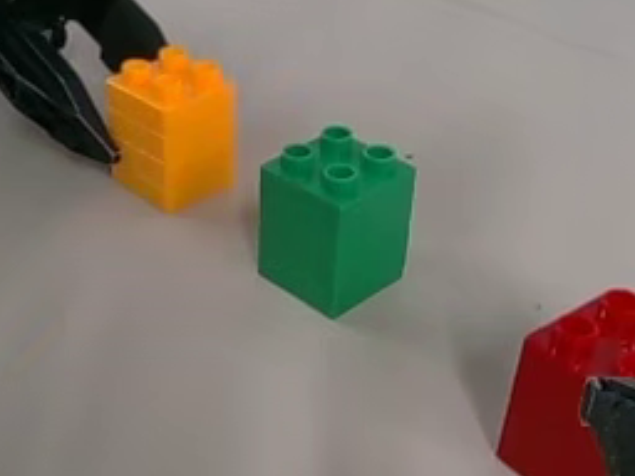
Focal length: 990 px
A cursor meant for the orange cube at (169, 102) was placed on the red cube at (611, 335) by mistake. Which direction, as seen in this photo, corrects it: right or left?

left

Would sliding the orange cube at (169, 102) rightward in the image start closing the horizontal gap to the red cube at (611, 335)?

yes

